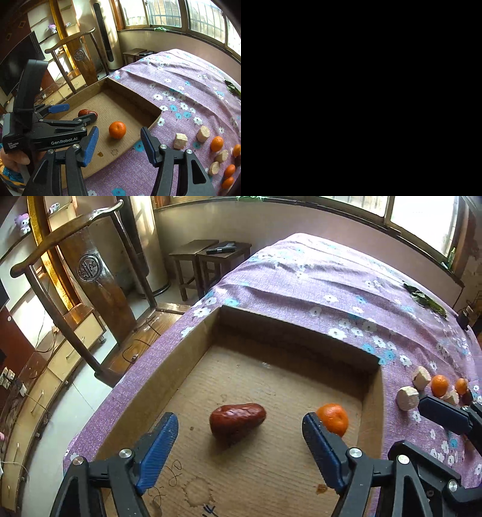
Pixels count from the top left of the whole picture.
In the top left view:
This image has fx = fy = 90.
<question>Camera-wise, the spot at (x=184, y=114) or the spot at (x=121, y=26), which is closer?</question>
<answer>spot at (x=184, y=114)</answer>
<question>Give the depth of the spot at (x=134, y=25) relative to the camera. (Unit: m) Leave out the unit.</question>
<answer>1.291</answer>
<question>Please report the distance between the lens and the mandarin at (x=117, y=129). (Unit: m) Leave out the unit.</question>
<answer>0.168</answer>
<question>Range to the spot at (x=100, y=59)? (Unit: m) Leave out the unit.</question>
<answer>0.778</answer>
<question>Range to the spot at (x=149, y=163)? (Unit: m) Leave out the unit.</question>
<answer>0.138</answer>
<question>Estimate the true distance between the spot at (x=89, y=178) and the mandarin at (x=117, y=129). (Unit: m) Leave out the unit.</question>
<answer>0.121</answer>
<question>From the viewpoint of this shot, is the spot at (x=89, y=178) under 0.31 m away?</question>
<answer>Yes</answer>
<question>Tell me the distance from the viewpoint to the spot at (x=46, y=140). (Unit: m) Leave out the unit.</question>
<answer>0.071</answer>
